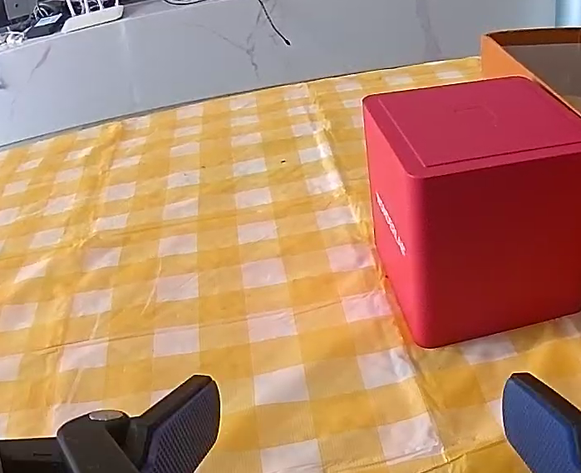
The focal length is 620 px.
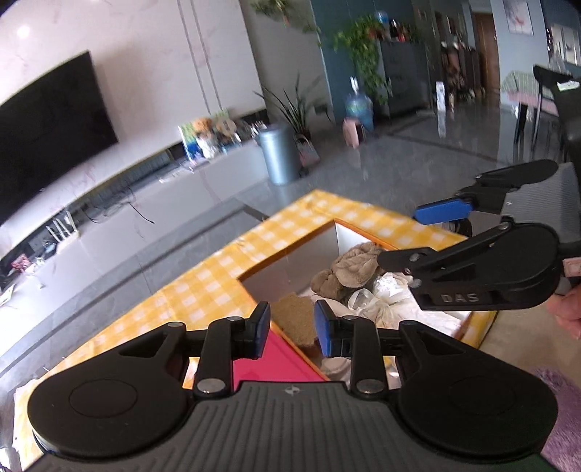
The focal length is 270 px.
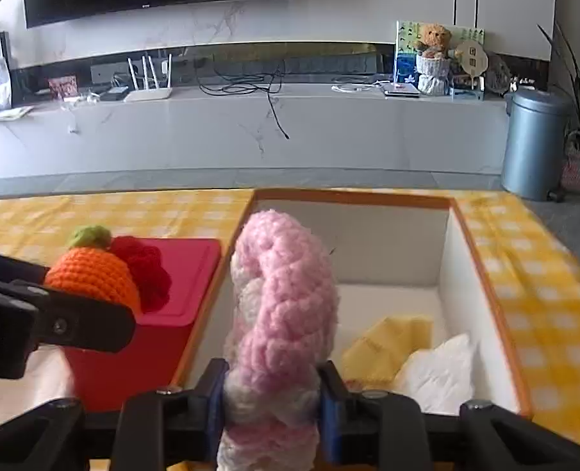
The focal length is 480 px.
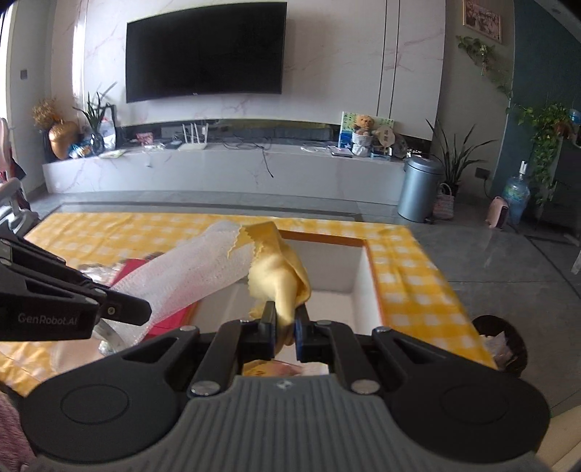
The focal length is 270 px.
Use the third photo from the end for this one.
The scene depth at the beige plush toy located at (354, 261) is 15 inches.
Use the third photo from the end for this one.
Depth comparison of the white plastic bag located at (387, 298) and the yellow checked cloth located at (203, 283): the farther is the yellow checked cloth.
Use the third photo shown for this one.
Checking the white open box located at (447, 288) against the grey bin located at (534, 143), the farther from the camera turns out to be the grey bin.
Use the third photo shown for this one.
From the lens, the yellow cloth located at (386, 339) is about 15 inches away.
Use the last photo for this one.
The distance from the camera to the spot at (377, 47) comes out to 57 inches.
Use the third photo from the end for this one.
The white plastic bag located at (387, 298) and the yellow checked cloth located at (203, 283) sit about 15 inches from each other.
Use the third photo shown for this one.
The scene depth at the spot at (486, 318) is 13 inches.
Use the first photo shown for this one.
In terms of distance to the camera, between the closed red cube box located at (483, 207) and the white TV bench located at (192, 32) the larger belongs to the white TV bench.
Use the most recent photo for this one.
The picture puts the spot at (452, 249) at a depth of 55 inches.
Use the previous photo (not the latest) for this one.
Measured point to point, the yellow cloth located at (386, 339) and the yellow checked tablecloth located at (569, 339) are 9 inches apart.
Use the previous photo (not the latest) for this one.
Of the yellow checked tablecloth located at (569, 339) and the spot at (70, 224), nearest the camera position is the yellow checked tablecloth located at (569, 339).
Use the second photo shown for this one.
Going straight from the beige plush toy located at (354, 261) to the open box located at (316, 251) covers 4 inches.
